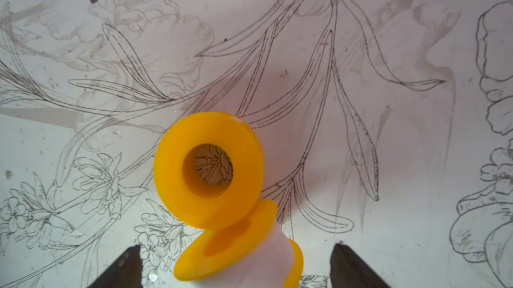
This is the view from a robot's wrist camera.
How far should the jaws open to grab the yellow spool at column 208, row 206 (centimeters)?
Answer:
5.8
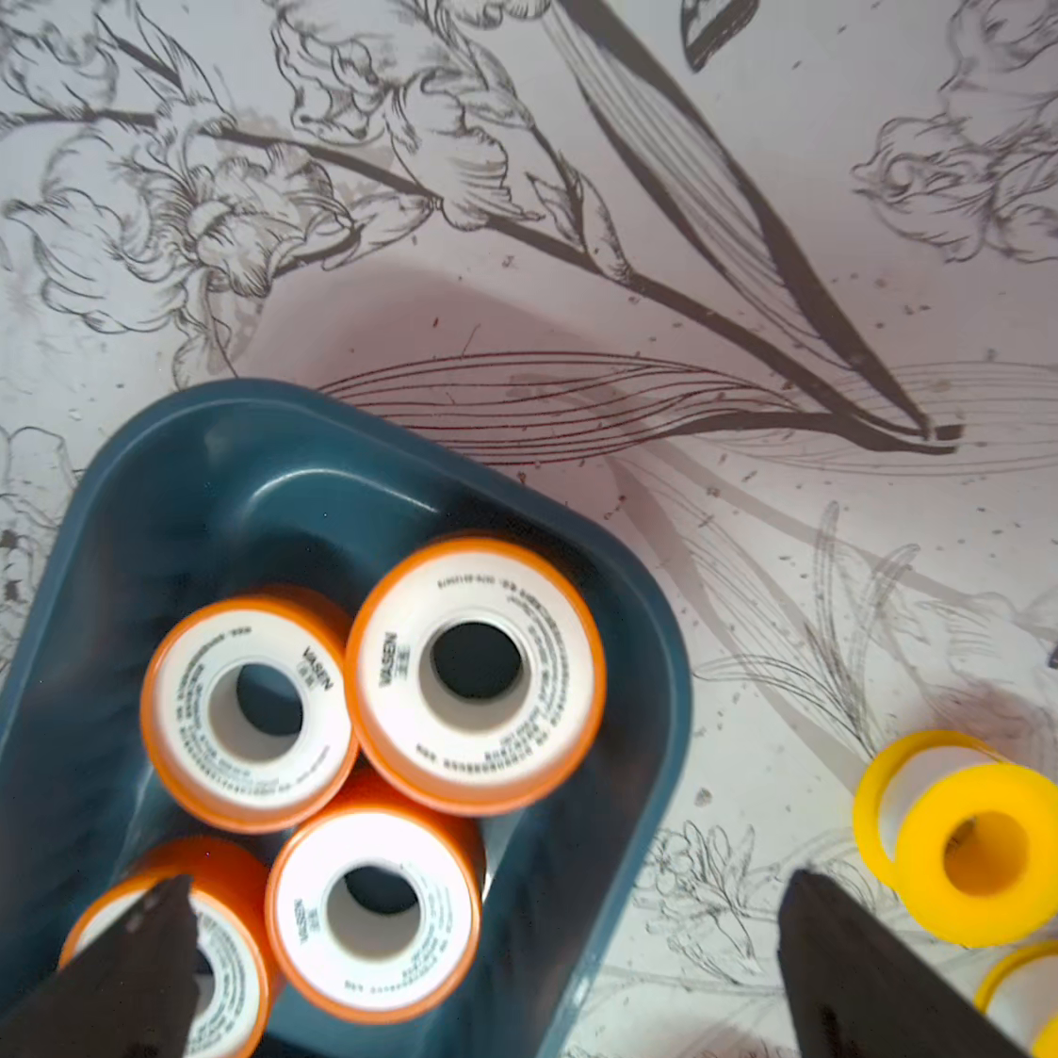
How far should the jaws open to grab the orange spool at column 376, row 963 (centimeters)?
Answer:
6.3
